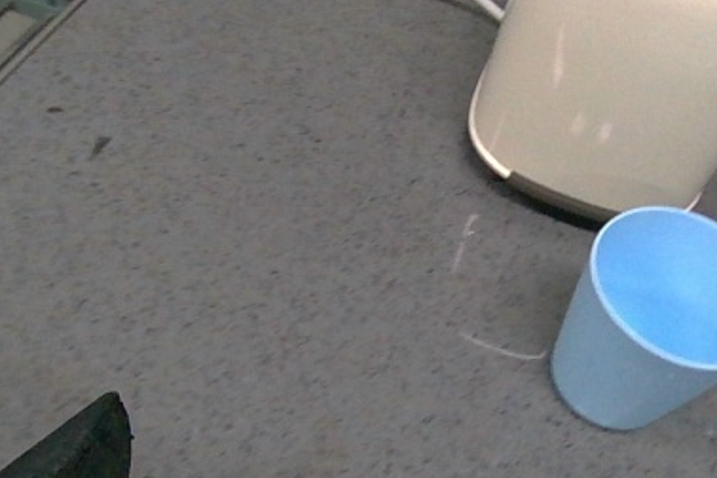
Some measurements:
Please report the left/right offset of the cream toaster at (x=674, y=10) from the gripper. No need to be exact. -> right: 12 cm
